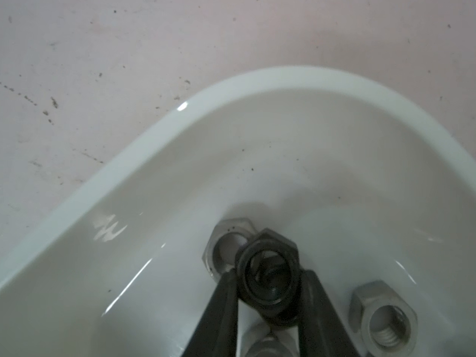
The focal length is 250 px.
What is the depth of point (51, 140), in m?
0.122
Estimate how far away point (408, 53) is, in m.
0.135
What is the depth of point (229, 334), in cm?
7.4
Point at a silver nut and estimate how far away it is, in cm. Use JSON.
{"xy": [383, 319], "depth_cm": 11.0}
